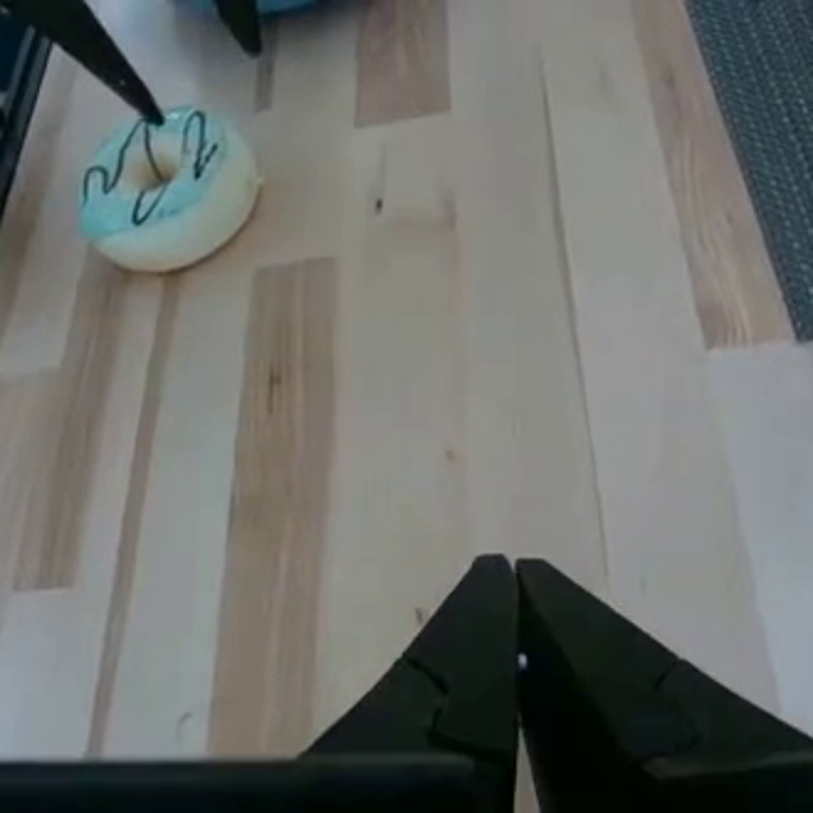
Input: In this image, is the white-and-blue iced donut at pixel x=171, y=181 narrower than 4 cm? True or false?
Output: false
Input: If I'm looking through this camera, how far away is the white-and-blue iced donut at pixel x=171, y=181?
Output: The depth is 13.5 in.
